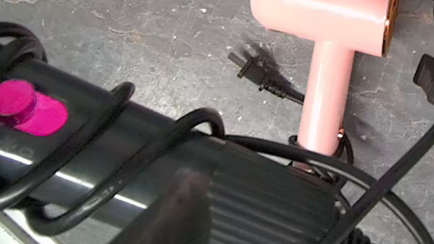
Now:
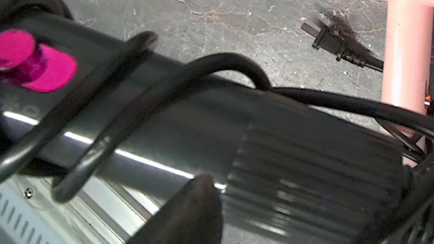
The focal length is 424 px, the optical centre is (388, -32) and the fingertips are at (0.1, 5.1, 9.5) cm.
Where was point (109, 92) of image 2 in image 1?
[97, 139]
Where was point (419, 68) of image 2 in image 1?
[336, 104]
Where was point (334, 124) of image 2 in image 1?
[280, 171]
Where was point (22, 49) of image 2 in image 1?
[24, 97]
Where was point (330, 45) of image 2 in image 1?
[254, 76]
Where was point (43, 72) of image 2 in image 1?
[35, 117]
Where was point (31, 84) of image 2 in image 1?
[24, 127]
